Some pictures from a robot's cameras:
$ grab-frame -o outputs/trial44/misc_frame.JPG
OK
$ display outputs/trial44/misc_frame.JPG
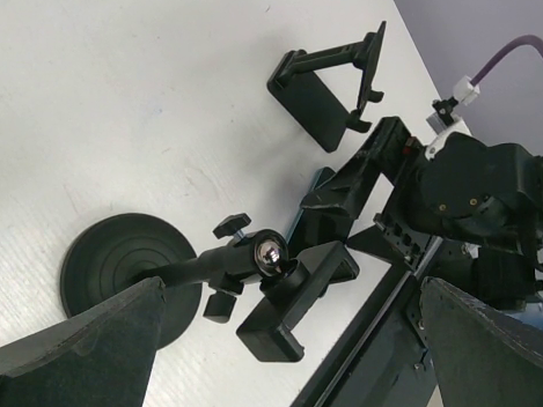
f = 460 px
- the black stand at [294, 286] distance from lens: 23.3 centimetres
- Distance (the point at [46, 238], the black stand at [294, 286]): 20.4 centimetres
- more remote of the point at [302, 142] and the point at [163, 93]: the point at [302, 142]
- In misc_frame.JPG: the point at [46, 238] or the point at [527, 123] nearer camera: the point at [46, 238]
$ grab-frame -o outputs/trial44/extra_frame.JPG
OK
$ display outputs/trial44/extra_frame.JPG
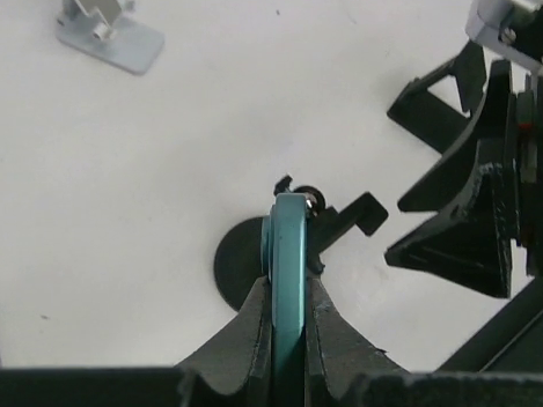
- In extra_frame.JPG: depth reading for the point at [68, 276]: 44.4 centimetres
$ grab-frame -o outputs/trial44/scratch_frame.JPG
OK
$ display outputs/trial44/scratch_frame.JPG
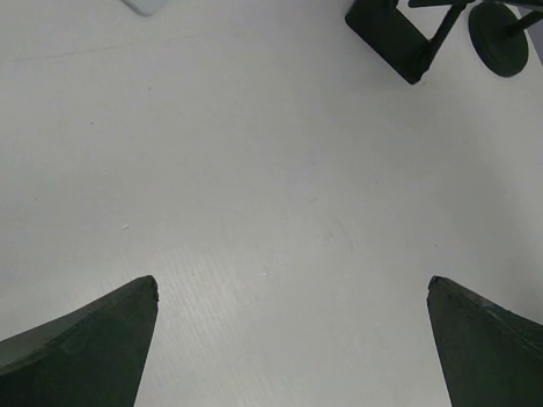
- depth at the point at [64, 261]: 31.9 centimetres
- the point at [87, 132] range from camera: 35.0 centimetres
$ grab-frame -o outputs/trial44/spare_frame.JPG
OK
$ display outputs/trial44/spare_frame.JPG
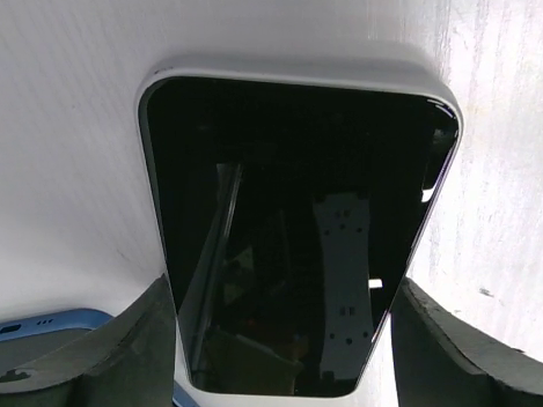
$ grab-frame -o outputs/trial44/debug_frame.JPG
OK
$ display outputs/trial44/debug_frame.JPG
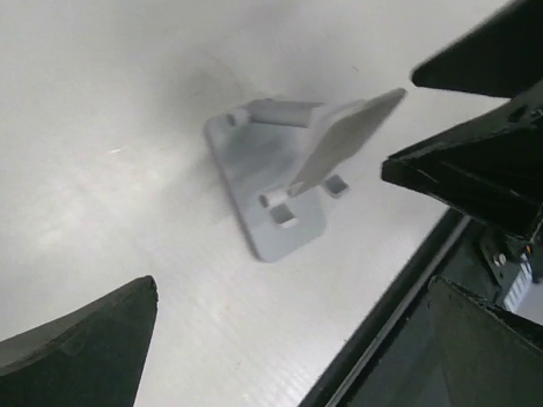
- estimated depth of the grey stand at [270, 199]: 32.2 centimetres
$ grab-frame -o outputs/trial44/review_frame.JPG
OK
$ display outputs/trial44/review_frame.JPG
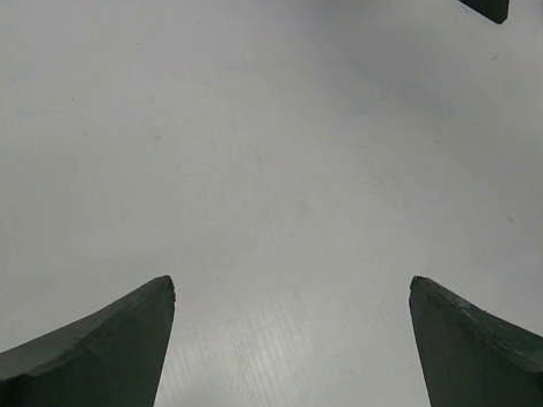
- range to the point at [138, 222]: 31.0 centimetres
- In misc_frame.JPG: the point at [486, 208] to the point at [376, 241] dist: 19.8 centimetres
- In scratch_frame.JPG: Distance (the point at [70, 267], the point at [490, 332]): 29.3 centimetres
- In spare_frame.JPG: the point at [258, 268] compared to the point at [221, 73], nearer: the point at [221, 73]
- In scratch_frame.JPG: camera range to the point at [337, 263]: 42.4 centimetres
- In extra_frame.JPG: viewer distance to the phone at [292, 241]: 10.9 centimetres
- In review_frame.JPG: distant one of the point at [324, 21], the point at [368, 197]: the point at [324, 21]
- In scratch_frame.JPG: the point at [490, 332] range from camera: 9.6 centimetres
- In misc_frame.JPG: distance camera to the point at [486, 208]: 30.1 centimetres
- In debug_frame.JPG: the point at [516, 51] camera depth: 26.0 centimetres
